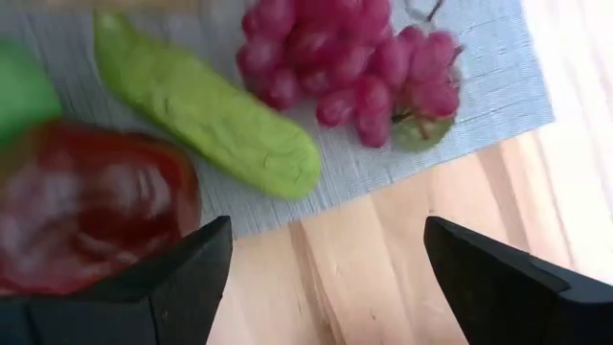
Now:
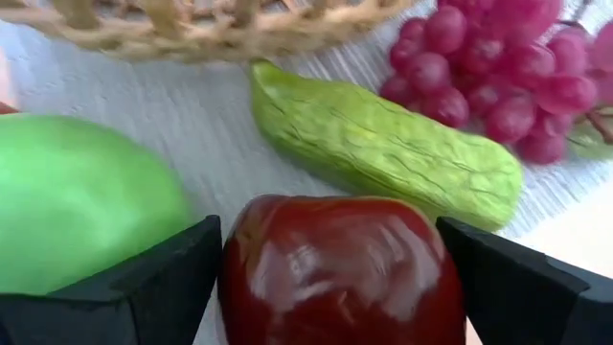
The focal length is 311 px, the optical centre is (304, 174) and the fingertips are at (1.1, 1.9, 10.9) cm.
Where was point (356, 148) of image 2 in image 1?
[177, 116]
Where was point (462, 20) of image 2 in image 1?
[287, 11]
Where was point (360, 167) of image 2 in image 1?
[178, 133]
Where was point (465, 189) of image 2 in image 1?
[261, 166]
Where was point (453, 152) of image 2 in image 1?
[259, 133]
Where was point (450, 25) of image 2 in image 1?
[276, 16]
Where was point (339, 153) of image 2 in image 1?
[161, 118]
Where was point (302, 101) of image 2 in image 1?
[137, 62]
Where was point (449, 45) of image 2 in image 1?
[277, 33]
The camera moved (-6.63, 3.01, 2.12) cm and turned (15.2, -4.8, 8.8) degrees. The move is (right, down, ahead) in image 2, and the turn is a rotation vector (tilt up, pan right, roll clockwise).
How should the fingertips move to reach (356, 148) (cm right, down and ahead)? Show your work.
In image 1: (177, 116)
Lens distortion: small
With the camera's turn undone = (177, 116) rotated by (-15.2, 4.8, -8.8) degrees = (206, 217)
Shift in x = 206 − 356 = -150 px
Pixels from centre = 206 − 304 = -98 px
Depth = (focal length × move right − pixels from centre × move ahead) ÷ shift = (311 × (-6.63) − (-98) × 2.12) ÷ (-150) = (-2061.93 − (-207.76)) ÷ (-150) = -1854.17 ÷ (-150) = 12.4 cm
Right of the camera = (x − centre x) × depth ÷ focal length = (356 − 304) × 12.4 ÷ 311 = 2.1 cm
Down from the camera = (y − centre y) × depth ÷ focal length = (148 − 174) × 12.4 ÷ 311 = -1.0 cm
Offset = (right, down, depth) − fingertips = (2.1, -1.0, 12.4) − (1.1, 1.9, 10.9) = (1.0, -2.9, 1.5) cm
Between the fingers? no
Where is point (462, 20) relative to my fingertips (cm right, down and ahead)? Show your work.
In image 1: (287, 11)
Lens distortion: small
With the camera's turn undone = (287, 11) rotated by (-15.2, 4.8, -8.8) degrees = (297, 107)
Shift in x = 297 − 462 = -165 px
Pixels from centre = 297 − 304 = -7 px
Depth = (focal length × move right − pixels from centre × move ahead) ÷ shift = (311 × (-6.63) − (-7) × 2.12) ÷ (-165) = (-2061.93 − (-14.84)) ÷ (-165) = -2047.09 ÷ (-165) = 12.4 cm
Right of the camera = (x − centre x) × depth ÷ focal length = (462 − 304) × 12.4 ÷ 311 = 6.3 cm
Down from the camera = (y − centre y) × depth ÷ focal length = (20 − 174) × 12.4 ÷ 311 = -6.1 cm
Offset = (right, down, depth) − fingertips = (6.3, -6.1, 12.4) − (1.1, 1.9, 10.9) = (5.2, -8.0, 1.5) cm
Between the fingers? no
